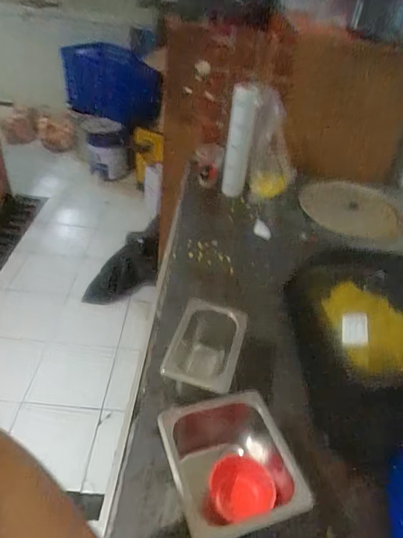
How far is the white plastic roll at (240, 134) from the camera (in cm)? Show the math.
Edges: (248, 84), (233, 198)
Physical size ≈ 35.9 cm
Apparent size = √((248 − 233)² + (198 − 84)²) = 115 px
Focal length ≈ 410 px
Depth = focal length × physical size ÷ apparent size = 410 × 35.9 ÷ 115 = 128.0 cm
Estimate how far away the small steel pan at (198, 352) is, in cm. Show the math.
Edges: (216, 303), (192, 386)
Physical size ≈ 14.9 cm
Apparent size = √((216 − 192)² + (386 − 303)²) = 86 px
Depth = focal length × physical size ÷ apparent size = 410 × 14.9 ÷ 86 = 71.0 cm
